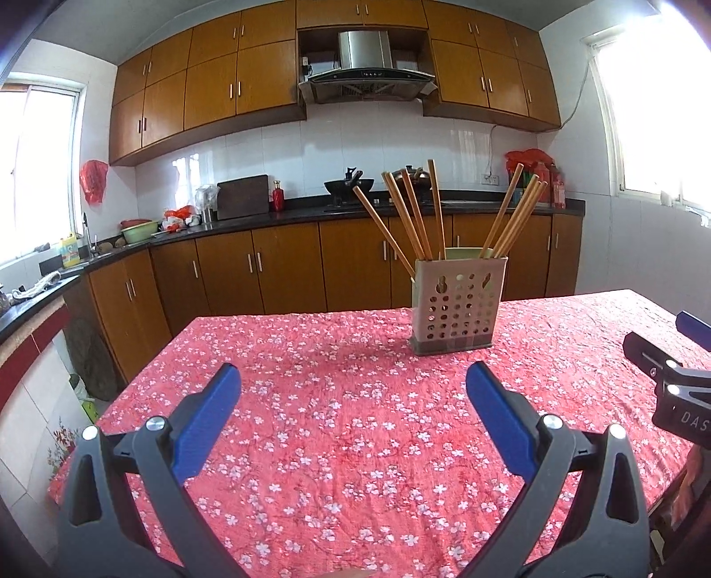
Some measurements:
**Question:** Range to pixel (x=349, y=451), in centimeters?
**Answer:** 22.8cm

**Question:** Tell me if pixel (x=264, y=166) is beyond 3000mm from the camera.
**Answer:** no

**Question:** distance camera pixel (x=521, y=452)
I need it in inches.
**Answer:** 2.4in

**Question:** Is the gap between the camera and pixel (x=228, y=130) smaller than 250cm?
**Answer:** yes

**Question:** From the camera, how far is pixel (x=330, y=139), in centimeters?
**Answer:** 175.7cm

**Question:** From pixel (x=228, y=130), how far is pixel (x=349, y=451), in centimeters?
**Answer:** 209.6cm

